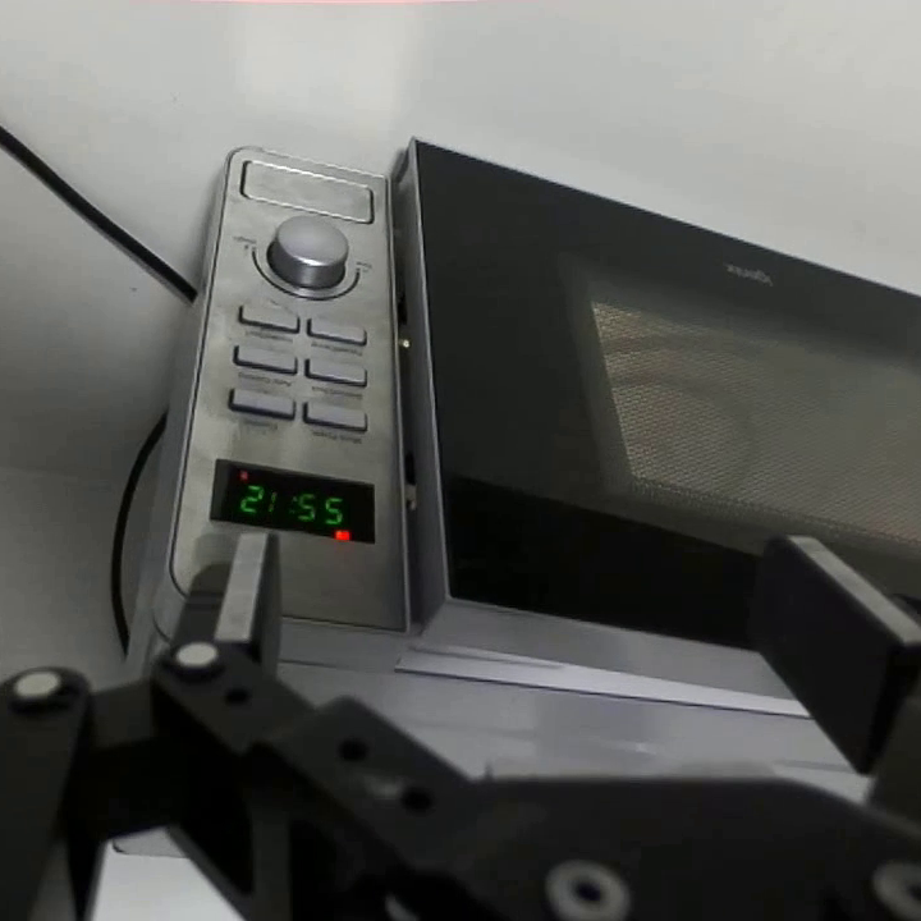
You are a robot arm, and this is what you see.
Question: Would the round knob turn out too wide for fingers spreading to 6.4 cm?
A) No
B) Yes
Answer: A)

Question: with the wide button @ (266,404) as reference, is the round knob up or down in the image
A) down
B) up
Answer: B)

Question: Moving the dark display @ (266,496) toward the round knob: up or down, as seen in the picture?
A) up
B) down
Answer: A)

